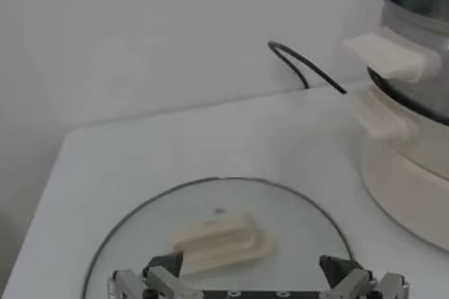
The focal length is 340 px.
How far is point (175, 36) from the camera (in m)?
0.556
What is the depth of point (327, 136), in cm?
53.5
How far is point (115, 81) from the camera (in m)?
0.577
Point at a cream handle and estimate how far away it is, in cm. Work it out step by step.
Pixel: (217, 241)
Edge pixels: (172, 250), (263, 228)
Size in the image = √((263 - 172)² + (250 - 228)²) = 94 px
Real size ≈ 9.2 cm
Depth = focal length × real size / size in the image = 340 × 9.2 / 94 = 33.3 cm
